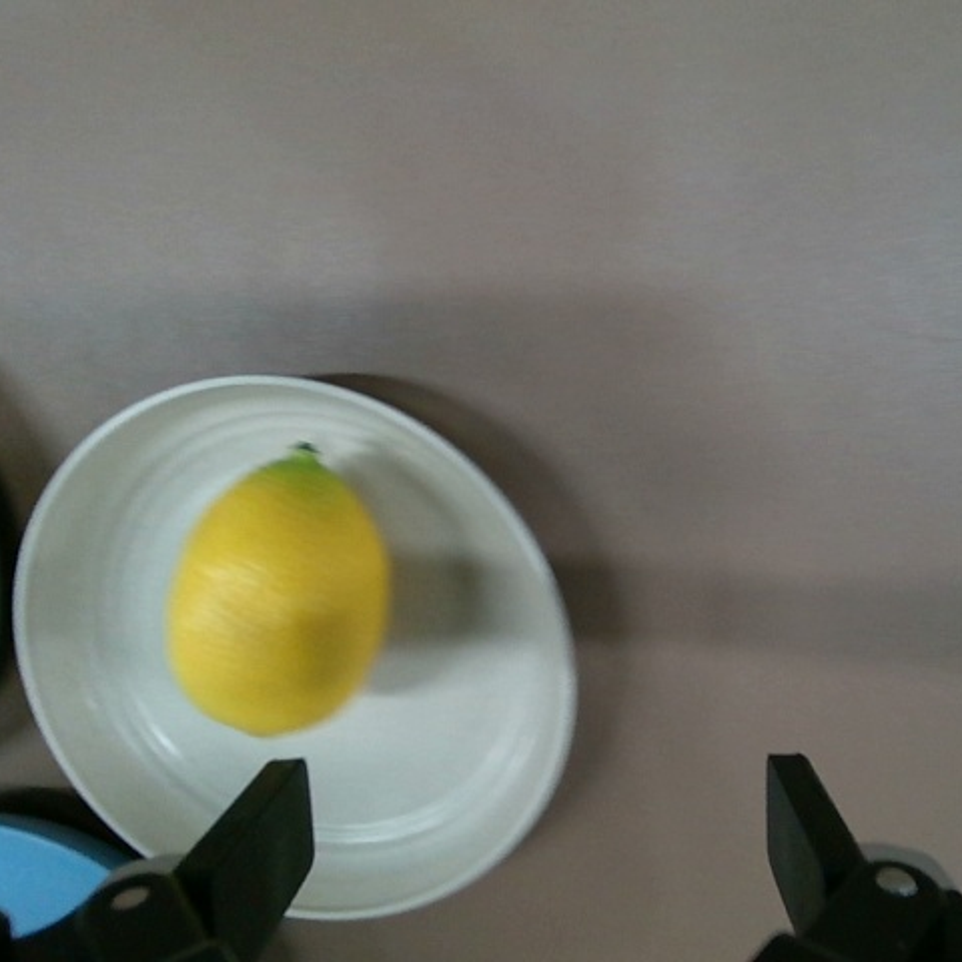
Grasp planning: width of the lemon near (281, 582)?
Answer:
roughly 0.073m
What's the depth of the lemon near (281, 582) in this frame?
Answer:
roughly 0.218m
